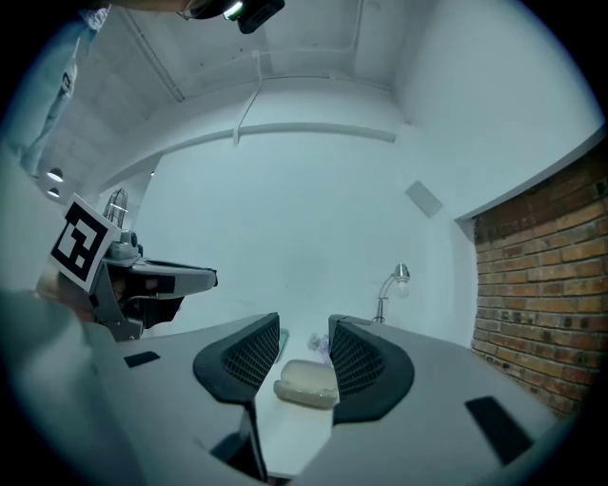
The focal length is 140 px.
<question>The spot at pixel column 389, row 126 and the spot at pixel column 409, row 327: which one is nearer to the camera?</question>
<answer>spot at pixel column 409, row 327</answer>
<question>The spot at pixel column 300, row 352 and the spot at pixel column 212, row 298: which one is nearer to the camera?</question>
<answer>spot at pixel column 300, row 352</answer>
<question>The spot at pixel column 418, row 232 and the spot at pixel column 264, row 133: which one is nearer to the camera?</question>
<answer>spot at pixel column 418, row 232</answer>
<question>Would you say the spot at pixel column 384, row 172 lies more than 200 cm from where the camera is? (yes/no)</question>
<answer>No</answer>
